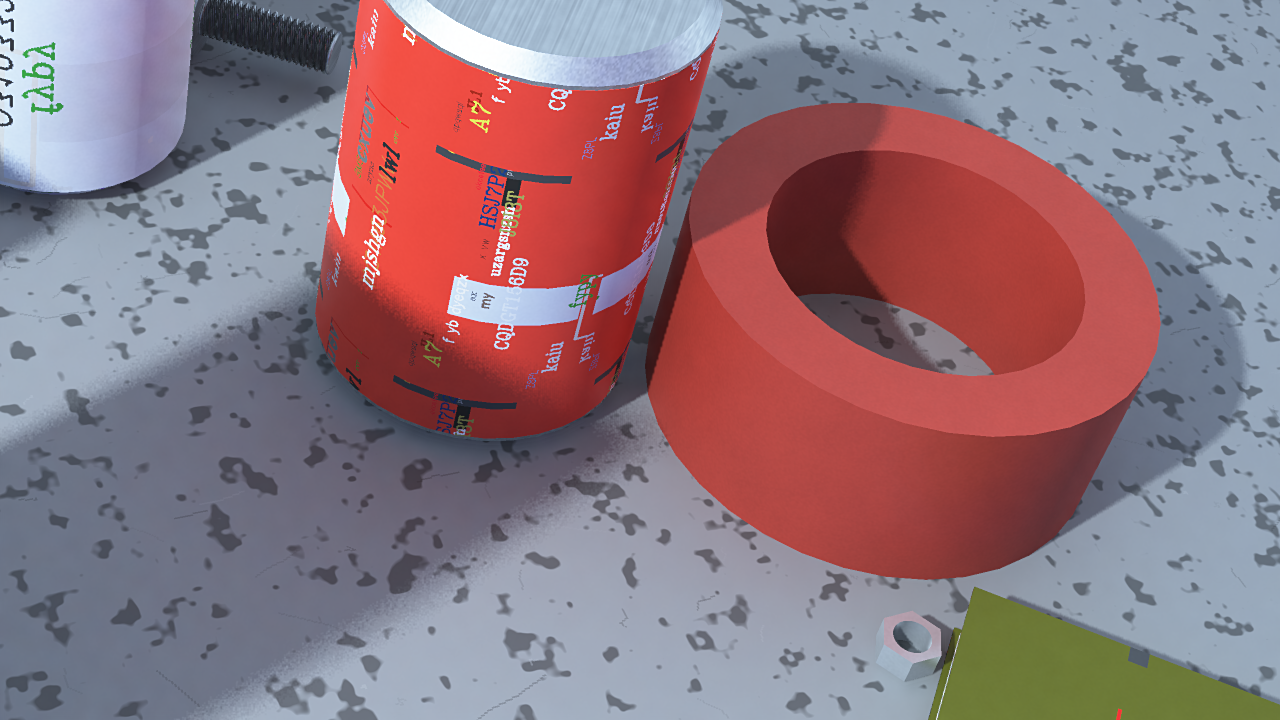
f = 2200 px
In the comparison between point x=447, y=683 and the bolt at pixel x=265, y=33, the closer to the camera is point x=447, y=683.
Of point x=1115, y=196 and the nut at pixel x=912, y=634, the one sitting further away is point x=1115, y=196.
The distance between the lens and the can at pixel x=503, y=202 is 446mm.
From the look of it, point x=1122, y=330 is 501mm from the camera.
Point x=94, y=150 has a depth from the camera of 516mm.
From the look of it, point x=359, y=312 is 484mm from the camera.
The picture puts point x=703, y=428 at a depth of 498mm.
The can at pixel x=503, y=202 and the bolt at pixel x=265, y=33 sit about 150mm from each other.
